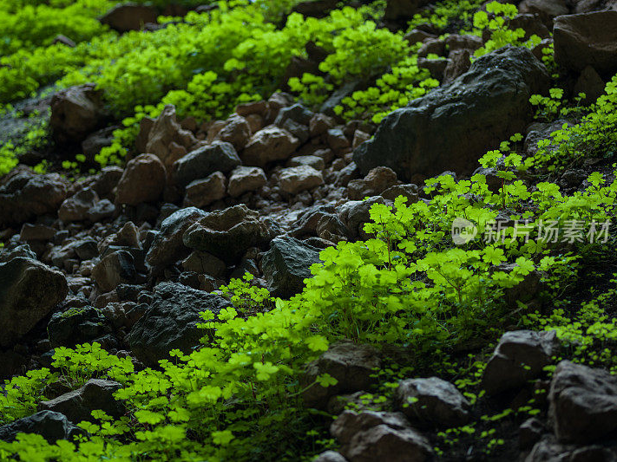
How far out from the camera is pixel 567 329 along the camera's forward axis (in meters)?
3.34

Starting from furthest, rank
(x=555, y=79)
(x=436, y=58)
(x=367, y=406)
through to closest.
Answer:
(x=436, y=58), (x=555, y=79), (x=367, y=406)

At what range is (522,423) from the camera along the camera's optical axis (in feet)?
9.83

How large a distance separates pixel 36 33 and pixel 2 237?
27.9ft

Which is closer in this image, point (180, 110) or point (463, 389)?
point (463, 389)

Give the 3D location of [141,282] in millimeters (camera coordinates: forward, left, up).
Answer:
(5746, 1642, -505)

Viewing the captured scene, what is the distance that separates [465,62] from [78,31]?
396 inches

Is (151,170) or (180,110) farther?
(180,110)

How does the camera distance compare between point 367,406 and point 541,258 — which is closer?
point 367,406

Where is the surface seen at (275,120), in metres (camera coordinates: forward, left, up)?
(7.79, 0.44, 1.48)

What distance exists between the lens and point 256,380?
11.9 feet

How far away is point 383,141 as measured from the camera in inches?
247

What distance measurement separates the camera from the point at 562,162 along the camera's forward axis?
5352mm

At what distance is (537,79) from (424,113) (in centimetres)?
126

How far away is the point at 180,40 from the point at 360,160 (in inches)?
201

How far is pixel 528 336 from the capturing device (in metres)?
3.23

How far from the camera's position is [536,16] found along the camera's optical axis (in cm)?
744

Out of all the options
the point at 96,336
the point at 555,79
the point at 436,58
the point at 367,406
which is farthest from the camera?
the point at 436,58

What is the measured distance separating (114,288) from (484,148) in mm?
3966

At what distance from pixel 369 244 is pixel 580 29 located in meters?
3.89

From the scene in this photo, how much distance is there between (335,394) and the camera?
346cm

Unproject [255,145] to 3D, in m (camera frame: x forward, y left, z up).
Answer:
(7.06, 0.64, 1.04)

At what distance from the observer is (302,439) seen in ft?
10.9
